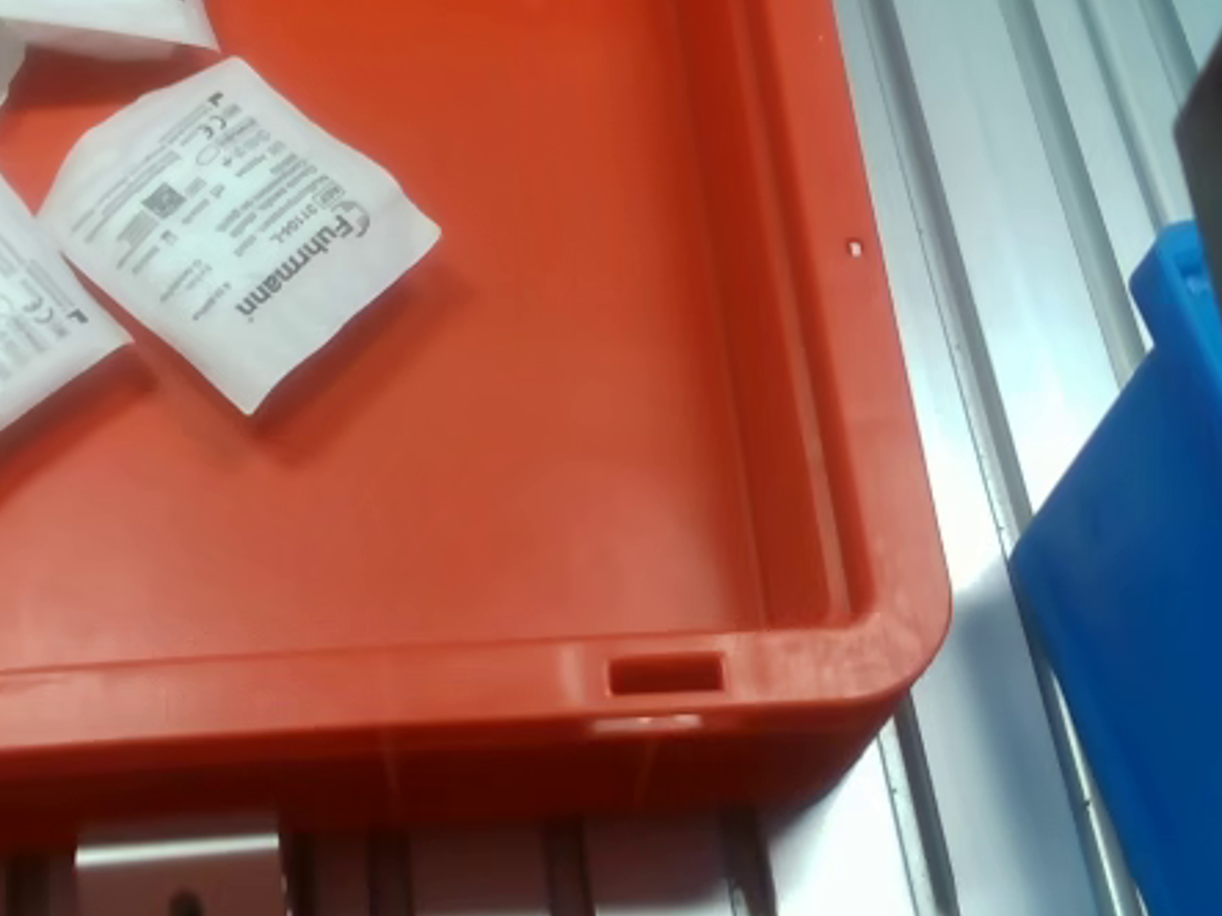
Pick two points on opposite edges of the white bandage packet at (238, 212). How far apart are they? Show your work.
Actual size ≈ 6.7 cm
Opposite edges: (144, 322), (313, 126)
Apparent size = √((313 - 144)² + (322 - 126)²) = 259 px
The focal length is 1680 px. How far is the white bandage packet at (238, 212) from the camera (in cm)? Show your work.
Distance from the camera = focal length × actual size / apparent size = 1680 × 6.7 / 259 = 43.5 cm
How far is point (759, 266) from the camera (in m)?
0.40
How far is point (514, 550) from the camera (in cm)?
40.9
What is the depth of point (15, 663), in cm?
39.3
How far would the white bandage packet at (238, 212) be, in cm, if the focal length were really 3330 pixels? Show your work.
Distance from the camera = focal length × actual size / apparent size = 3330 × 6.7 / 259 = 86.1 cm
